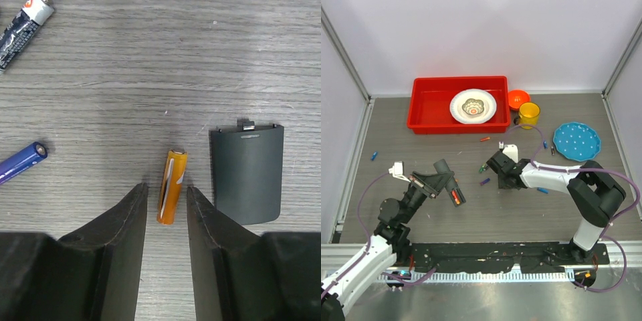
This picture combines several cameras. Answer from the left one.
Q1. What would you say the width of the flat black cover at <247, 174> is?
1. 3.9 cm
2. 6.4 cm
3. 10.5 cm
4. 17.3 cm
A1. 1

Q2. How far should the jaws open to grab the orange battery at <172, 180>? Answer in centimeters.
A2. 1.1 cm

